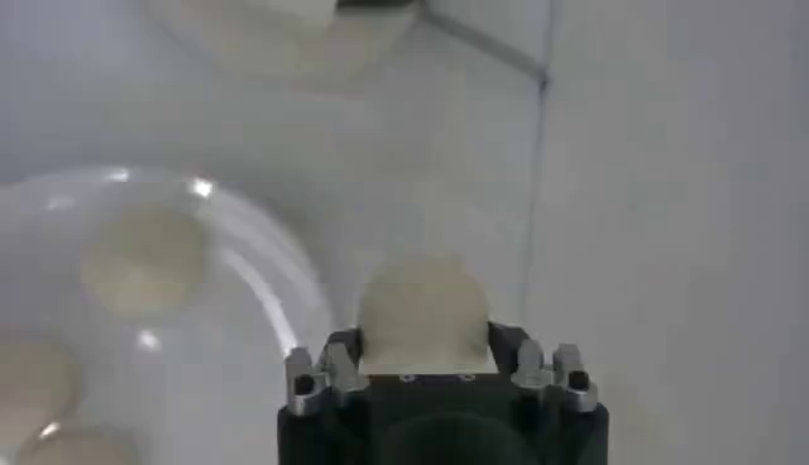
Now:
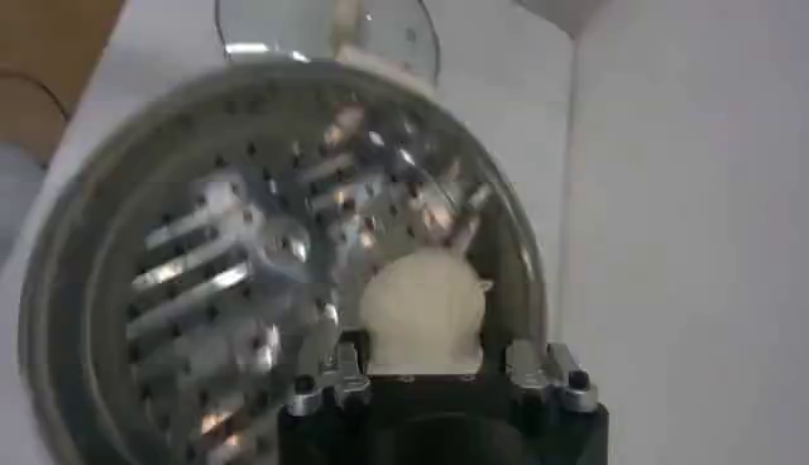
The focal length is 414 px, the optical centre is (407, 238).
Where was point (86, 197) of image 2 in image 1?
out of view
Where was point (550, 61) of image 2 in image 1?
out of view
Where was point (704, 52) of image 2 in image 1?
out of view
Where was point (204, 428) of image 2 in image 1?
out of view
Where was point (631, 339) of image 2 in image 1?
[626, 0]
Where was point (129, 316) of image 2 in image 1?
out of view
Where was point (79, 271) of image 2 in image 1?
out of view
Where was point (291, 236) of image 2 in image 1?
out of view
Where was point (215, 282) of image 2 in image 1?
out of view
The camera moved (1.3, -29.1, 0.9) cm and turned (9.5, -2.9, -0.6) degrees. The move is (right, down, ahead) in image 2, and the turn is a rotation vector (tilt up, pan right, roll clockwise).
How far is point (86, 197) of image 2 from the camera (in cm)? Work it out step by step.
In image 1: out of view, so can't triangulate
Depth by eye ≈ 20.5 cm
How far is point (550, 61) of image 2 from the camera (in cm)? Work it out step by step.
In image 1: out of view, so can't triangulate
Depth by eye ≈ 67.5 cm
